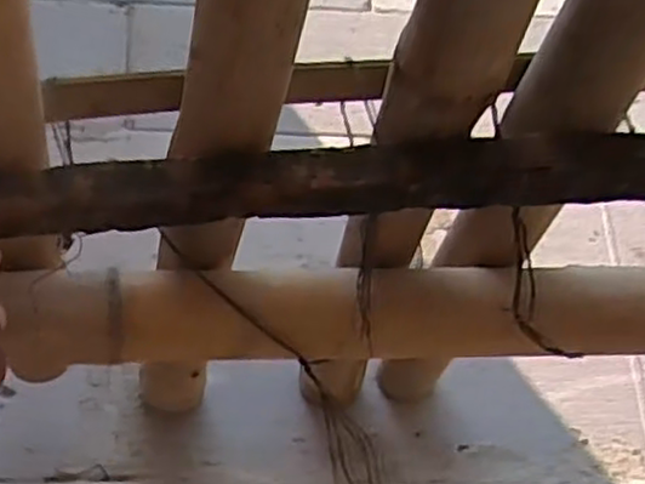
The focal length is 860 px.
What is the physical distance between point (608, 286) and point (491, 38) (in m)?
0.250

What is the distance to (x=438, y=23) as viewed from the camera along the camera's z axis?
42.2 cm

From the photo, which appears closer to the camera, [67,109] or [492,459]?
[67,109]

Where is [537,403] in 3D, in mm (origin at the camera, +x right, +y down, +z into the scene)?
(211, 160, 878)

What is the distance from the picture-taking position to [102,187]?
45.1 centimetres

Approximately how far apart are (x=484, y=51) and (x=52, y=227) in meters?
0.235

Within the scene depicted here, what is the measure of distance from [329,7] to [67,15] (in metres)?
0.350

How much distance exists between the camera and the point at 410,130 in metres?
0.473

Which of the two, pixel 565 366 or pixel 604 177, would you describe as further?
pixel 565 366

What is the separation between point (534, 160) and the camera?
0.479 meters

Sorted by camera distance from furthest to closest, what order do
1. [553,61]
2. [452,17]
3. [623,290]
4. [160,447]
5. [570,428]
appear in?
[570,428] > [160,447] > [623,290] > [553,61] > [452,17]

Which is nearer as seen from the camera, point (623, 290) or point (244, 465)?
point (623, 290)

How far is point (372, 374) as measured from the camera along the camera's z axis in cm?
83.7

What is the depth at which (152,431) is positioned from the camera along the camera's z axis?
77.4 cm

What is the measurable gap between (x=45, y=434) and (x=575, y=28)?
1.880ft

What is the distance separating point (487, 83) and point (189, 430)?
0.465 m

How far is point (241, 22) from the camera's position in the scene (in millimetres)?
401

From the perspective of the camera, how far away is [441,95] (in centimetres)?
44.7

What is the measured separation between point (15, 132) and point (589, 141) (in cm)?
30.8

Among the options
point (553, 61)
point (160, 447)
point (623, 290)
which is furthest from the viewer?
point (160, 447)

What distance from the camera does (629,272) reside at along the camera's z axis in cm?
60.9

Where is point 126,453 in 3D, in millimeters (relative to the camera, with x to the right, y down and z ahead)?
(-178, 193, 764)

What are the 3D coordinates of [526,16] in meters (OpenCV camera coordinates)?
(0.096, -0.107, 0.426)
